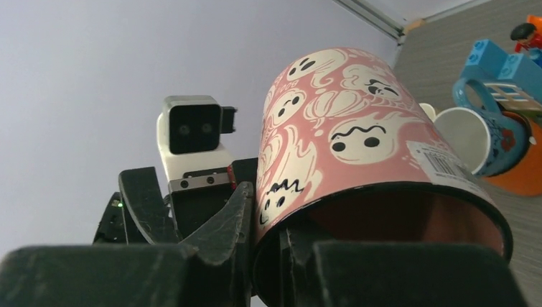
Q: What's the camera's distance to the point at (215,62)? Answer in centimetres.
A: 72.4
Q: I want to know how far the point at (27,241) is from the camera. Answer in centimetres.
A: 66.1
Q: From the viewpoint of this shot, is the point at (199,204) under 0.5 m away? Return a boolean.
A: true
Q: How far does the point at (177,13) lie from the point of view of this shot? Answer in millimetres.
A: 687
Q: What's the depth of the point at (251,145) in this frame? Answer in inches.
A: 30.5
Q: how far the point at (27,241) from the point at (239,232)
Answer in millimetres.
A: 789
